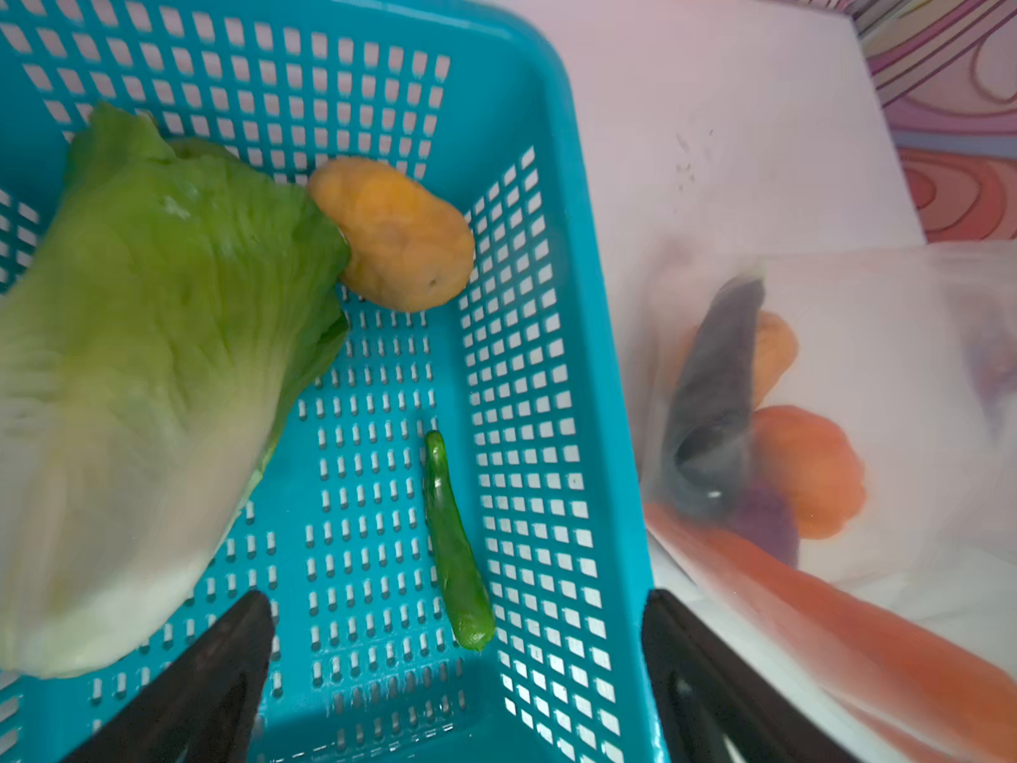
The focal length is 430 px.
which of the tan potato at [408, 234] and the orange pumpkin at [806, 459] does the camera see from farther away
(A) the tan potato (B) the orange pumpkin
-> B
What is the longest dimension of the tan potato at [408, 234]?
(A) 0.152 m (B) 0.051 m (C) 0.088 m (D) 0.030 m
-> C
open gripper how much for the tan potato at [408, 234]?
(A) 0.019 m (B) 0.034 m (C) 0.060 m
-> C
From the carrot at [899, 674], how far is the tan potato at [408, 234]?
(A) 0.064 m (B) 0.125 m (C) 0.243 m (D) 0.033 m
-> C
